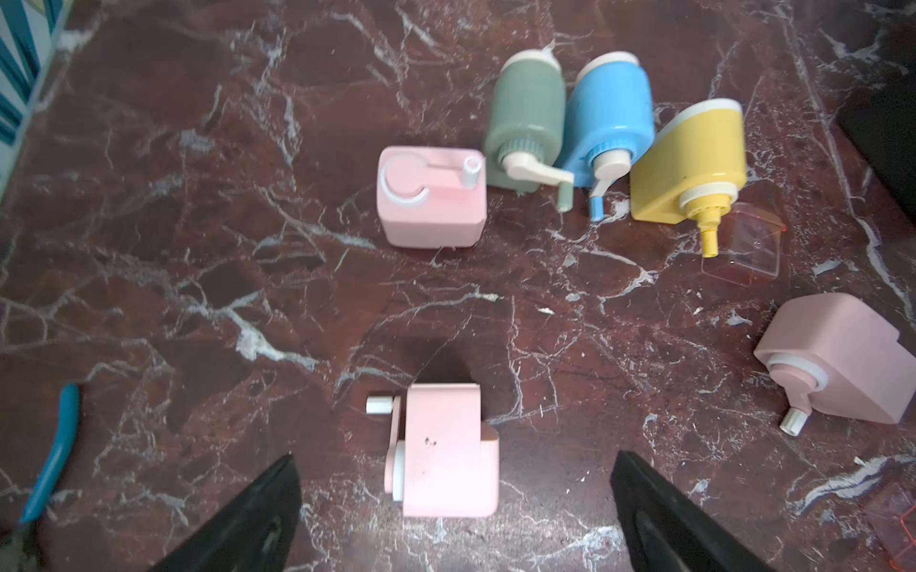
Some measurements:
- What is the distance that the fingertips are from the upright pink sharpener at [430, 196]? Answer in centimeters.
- I estimate 17.0 centimeters.
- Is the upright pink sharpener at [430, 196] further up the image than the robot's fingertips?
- Yes.
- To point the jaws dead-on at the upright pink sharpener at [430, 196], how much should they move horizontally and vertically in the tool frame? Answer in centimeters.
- It's 1.9 centimeters left and 3.8 centimeters up.
